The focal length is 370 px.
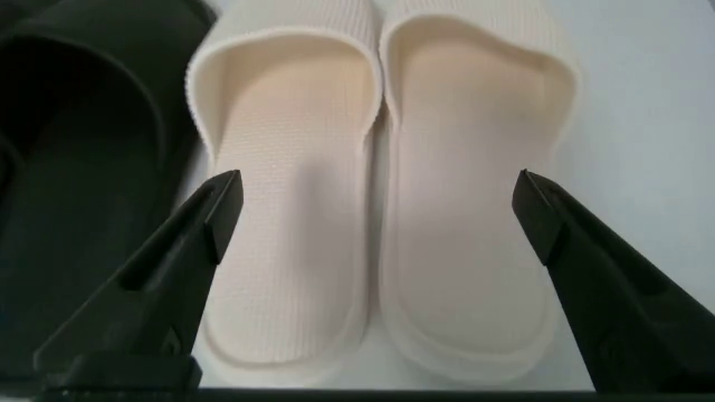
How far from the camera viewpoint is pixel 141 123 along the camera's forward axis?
0.249 meters

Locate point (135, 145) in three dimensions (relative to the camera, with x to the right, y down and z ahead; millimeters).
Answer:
(-150, -37, 248)

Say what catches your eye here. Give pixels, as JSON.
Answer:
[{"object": "cream slippers", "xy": [293, 191]}]

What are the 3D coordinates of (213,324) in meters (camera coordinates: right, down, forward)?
(-0.082, 0.072, 0.211)

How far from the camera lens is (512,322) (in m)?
0.206

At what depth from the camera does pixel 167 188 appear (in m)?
0.238

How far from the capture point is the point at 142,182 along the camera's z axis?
0.240 meters

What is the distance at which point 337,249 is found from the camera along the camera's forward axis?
0.224 meters

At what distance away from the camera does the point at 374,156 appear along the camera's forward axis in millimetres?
261

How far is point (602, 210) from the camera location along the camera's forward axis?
24.2 cm

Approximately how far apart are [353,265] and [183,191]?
12.3cm

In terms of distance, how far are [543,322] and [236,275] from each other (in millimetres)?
181

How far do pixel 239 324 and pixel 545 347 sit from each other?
0.173 meters

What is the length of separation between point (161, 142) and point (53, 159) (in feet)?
0.273

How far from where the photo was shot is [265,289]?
0.217 meters
